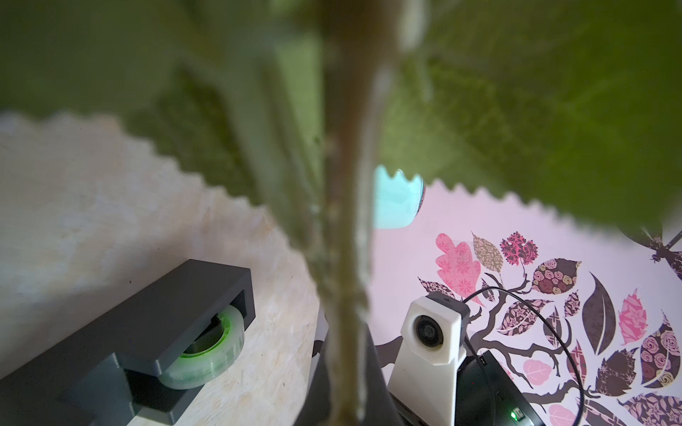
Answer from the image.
- What is the depth gap between the gripper fingertips and the tape at column 195, row 369, along the approach direction only?
- 1.3 centimetres
- What left/right and up/down correction puts the tape at column 195, row 369 dead ahead of the jaws?
- 7.8 centimetres left and 4.1 centimetres down
